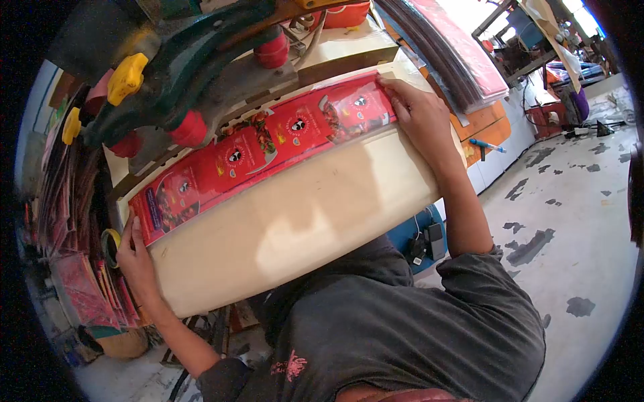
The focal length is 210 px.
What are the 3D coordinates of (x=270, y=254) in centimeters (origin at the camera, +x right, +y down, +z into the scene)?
(-8.9, 8.8, 29.3)

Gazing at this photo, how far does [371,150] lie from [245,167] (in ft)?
0.62

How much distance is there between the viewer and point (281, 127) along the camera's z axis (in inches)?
11.46

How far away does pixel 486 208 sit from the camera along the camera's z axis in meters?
0.93

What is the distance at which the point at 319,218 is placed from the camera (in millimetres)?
299

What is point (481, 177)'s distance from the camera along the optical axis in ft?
4.05

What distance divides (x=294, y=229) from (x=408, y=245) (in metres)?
0.48

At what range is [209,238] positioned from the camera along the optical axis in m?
0.28

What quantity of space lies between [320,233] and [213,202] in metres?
0.17

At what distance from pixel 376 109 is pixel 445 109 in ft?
0.37

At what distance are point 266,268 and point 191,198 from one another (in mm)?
165

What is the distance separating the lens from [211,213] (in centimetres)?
28.1

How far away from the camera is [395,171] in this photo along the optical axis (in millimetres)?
307

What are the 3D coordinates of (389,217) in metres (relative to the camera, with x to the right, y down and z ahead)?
(0.093, 0.034, 0.313)

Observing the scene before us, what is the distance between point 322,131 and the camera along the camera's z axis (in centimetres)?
29.3

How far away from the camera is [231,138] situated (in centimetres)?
28.7

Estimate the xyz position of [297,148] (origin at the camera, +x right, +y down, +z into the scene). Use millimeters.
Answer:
(-47, -68, 290)
